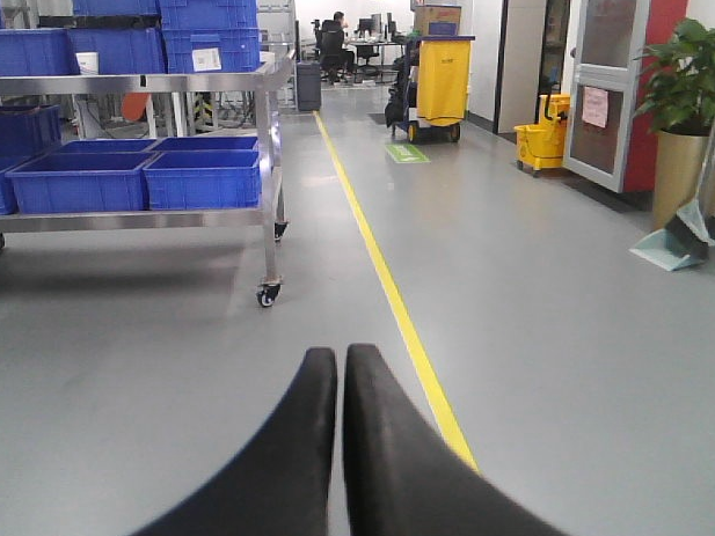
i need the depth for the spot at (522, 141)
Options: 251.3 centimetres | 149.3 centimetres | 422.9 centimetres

422.9 centimetres

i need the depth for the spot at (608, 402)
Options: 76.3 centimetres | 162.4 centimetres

162.4 centimetres

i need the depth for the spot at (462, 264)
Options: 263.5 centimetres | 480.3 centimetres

263.5 centimetres

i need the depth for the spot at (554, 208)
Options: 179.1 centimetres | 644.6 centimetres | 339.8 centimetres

339.8 centimetres

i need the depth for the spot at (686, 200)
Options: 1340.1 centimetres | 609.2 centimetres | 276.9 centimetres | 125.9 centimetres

276.9 centimetres

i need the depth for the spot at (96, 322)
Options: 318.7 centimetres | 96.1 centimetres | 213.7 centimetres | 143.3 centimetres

213.7 centimetres

